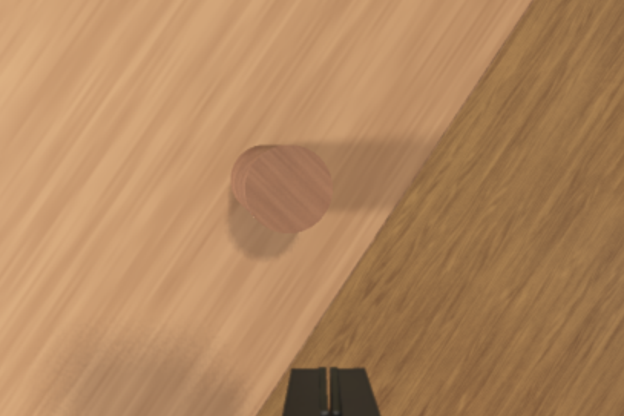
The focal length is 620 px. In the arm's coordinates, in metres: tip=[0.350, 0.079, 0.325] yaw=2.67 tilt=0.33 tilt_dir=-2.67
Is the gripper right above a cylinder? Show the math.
Cylinder: pixel (282, 186)
Where the gripper would land: (235, 237)
Gap right in the picture ≈ 0.015 m
Gap up in the picture ≈ 0.035 m
Picture right, in the arm's axes = (cos(yaw), sin(yaw)) = (cos(2.67), sin(2.67)) = (-0.891, 0.454)
Picture up, in the arm's axes = (-sin(yaw), cos(yaw)) = (-0.454, -0.891)
Move = gap right · picture right + gap up · picture up = 0.015 · (-0.891, 0.454) + 0.035 · (-0.454, -0.891) = (-0.029, -0.024) m
Goal = tip + move = (0.350, 0.079) + (-0.029, -0.024) = (0.321, 0.055) m
Length of the move = √((-0.029)² + (-0.024)²) = 0.038 m
Lined up (within 0.02 m)? 0.038 ≥ 0.02, so no
